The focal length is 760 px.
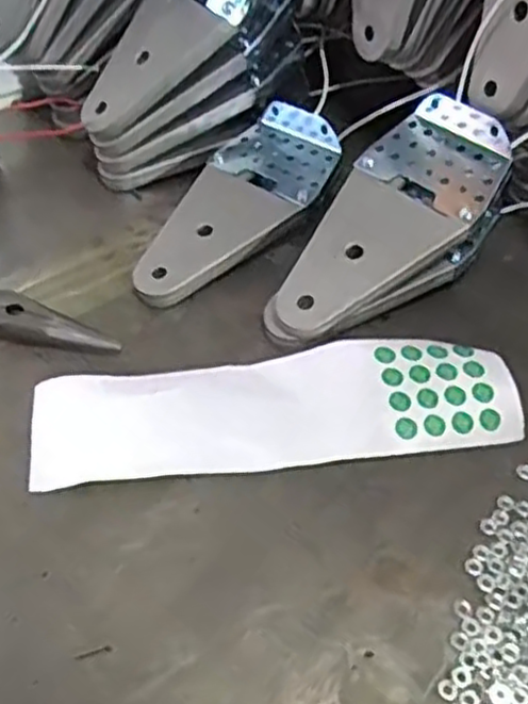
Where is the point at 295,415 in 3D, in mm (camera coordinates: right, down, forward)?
(14, 29, 352)

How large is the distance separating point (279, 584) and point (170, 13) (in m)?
0.31

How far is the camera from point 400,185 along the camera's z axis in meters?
0.40

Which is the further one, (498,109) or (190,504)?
(498,109)

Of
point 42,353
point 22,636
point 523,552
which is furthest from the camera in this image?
point 42,353

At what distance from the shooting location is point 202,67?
42.6cm

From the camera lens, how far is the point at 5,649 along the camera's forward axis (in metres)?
0.28

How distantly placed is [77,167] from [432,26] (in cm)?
22.0

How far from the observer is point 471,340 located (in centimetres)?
38.9

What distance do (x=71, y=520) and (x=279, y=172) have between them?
22.9 cm

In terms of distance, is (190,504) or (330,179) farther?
(330,179)

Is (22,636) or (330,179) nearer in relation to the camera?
(22,636)

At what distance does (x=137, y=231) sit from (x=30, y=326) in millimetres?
96

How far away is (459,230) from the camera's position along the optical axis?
376 millimetres

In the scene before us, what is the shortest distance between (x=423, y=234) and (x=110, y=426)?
6.91 inches

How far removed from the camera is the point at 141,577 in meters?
0.31

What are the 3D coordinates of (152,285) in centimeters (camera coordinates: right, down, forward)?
(-5.8, -3.5, 39.5)

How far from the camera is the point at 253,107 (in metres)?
0.46

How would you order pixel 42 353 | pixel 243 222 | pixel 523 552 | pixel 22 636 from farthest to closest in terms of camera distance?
pixel 243 222, pixel 42 353, pixel 523 552, pixel 22 636

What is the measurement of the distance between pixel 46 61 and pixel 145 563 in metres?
0.30

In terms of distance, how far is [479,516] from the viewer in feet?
1.08

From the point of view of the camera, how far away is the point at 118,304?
39.4cm

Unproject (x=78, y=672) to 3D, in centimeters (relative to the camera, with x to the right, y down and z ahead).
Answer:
(-6.9, 11.9, 27.9)
